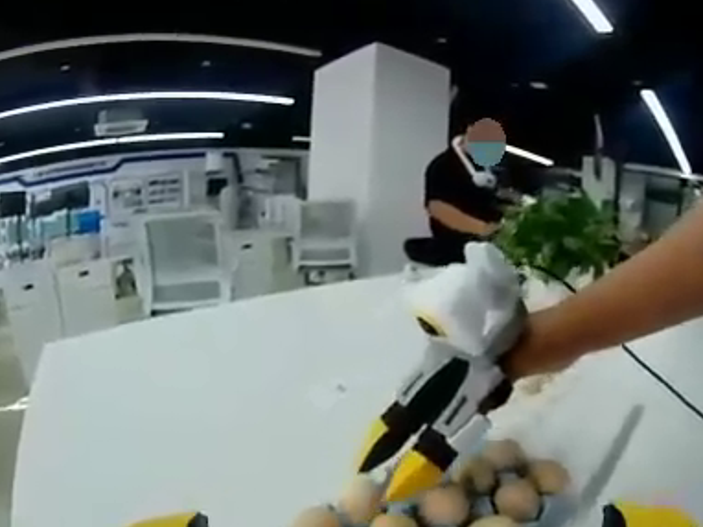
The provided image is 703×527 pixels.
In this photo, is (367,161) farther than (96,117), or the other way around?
(96,117)

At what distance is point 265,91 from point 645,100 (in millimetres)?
4712

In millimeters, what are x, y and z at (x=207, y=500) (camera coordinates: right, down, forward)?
(-148, 218, 309)

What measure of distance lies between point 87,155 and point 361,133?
17.185 ft

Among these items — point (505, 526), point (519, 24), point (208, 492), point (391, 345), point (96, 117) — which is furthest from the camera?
point (96, 117)

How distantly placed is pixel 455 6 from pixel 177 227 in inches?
114.27

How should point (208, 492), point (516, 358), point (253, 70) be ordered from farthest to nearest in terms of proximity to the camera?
1. point (253, 70)
2. point (208, 492)
3. point (516, 358)

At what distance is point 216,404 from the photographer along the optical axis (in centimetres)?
49.5

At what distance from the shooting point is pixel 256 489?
0.331 meters

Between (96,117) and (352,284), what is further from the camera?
(96,117)

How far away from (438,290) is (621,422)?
371mm

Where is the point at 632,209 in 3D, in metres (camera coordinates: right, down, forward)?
(4.497, -1.099, 5.178)

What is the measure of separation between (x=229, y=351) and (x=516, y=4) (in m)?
3.471

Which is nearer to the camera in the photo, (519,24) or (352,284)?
(352,284)

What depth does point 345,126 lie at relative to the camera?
365.5 centimetres

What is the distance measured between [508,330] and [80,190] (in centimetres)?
577.7

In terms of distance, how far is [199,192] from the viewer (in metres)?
6.822

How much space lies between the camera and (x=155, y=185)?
6471mm

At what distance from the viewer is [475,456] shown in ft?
1.021

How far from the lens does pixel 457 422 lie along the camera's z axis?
0.256 metres

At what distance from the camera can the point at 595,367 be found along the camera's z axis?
57.8 cm

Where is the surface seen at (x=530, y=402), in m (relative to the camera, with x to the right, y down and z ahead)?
(0.246, 0.187, 0.472)

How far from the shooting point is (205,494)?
12.52 inches
